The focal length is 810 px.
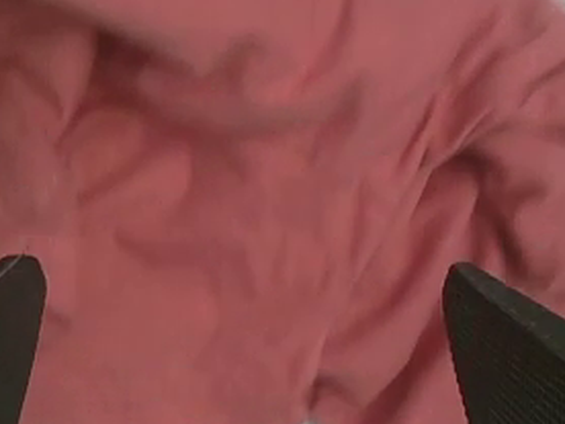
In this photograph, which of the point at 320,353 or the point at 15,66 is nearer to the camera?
the point at 15,66

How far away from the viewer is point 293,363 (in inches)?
12.38

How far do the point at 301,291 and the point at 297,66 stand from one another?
0.297 ft

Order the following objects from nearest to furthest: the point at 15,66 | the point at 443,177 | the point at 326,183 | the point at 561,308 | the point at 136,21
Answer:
the point at 136,21 < the point at 15,66 < the point at 326,183 < the point at 443,177 < the point at 561,308

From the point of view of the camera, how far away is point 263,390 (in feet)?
1.059

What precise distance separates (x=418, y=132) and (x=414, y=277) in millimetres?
57

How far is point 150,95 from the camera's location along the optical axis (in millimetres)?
270

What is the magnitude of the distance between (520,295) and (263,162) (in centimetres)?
17.2

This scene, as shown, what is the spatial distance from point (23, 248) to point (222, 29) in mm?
96

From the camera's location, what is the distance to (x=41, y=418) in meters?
0.302

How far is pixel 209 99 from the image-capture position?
26.1 cm

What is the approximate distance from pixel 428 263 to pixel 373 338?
0.118 feet

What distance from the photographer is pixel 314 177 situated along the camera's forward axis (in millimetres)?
292

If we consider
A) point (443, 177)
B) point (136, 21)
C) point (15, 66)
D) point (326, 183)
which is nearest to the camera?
point (136, 21)

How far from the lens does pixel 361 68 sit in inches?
10.55

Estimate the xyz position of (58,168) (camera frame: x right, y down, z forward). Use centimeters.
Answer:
(-7.2, -1.4, 25.5)

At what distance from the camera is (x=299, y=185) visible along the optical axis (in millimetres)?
293

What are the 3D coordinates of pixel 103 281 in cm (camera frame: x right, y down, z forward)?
(-6.8, 2.6, 30.4)

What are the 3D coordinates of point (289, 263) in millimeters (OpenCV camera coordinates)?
(2, 19, 304)

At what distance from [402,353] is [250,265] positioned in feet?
0.225

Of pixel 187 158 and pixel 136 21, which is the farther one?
pixel 187 158

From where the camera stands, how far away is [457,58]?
29.8cm

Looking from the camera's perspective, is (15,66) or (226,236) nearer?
(15,66)
